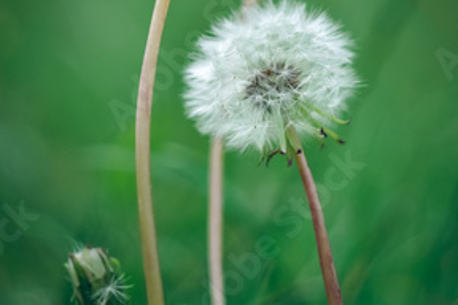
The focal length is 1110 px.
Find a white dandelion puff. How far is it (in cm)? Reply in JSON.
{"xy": [269, 77], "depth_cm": 29.0}
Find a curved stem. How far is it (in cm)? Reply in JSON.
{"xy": [317, 224], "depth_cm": 26.0}
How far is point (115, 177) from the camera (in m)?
0.415
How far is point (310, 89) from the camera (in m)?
0.288
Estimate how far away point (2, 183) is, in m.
0.415
